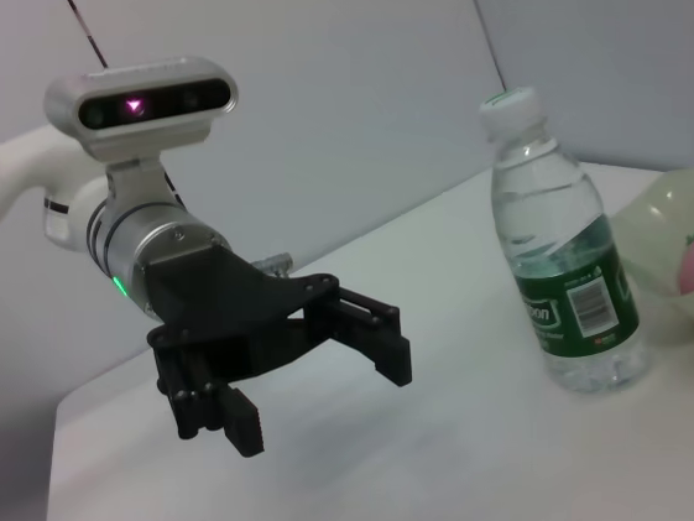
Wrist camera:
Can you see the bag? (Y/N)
N
What size is the bottle along its longest edge? Answer in millimetres. Don't guess: give "skip" if it isn't shown.
179
